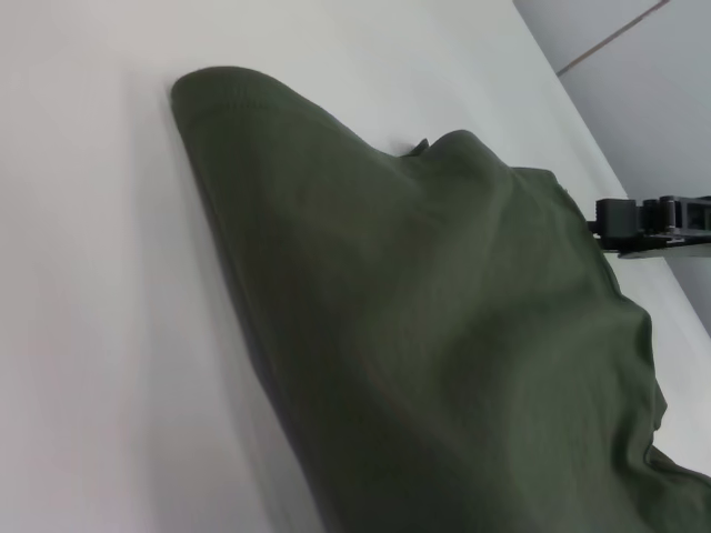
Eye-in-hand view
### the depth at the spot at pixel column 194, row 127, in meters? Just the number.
0.253

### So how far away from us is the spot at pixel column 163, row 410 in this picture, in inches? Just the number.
7.6

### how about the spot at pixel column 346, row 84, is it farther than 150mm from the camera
yes

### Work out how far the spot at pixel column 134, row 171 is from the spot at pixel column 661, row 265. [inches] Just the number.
23.5

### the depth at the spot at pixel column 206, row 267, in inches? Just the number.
8.9

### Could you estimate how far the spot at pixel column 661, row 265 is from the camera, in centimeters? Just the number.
68.0

